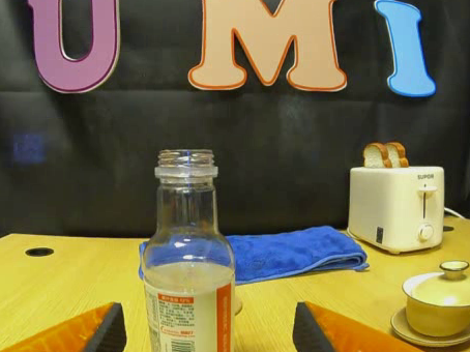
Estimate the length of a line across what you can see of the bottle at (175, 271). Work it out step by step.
Real span ≈ 5.9 cm
Edge pixels: (141, 273), (233, 270)
Span in pixels = √((233 - 141)² + (273 - 270)²) = 92 px
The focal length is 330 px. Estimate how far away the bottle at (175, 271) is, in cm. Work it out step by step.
Distance from the camera = focal length × real span / span in pixels = 330 × 5.9 / 92 = 21.2 cm
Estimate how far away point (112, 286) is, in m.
0.43
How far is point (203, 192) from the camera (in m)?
0.21
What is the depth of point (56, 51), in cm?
61.1
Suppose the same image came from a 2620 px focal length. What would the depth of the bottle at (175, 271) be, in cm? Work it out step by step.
Distance from the camera = focal length × real span / span in pixels = 2620 × 5.9 / 92 = 168.0 cm
